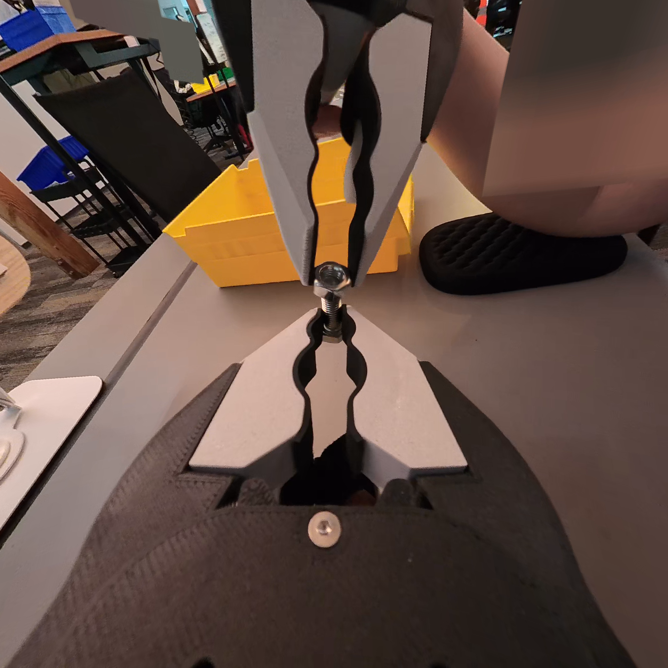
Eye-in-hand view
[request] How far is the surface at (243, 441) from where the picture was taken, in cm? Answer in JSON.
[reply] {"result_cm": 7.0}
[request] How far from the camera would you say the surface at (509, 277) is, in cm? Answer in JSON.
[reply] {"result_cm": 27.3}
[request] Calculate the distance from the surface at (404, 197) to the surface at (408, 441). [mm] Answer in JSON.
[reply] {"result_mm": 360}
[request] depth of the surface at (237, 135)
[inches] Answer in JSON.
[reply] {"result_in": 132.6}
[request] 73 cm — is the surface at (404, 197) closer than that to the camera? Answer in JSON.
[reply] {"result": true}
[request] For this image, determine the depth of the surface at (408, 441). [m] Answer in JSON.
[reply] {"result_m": 0.069}
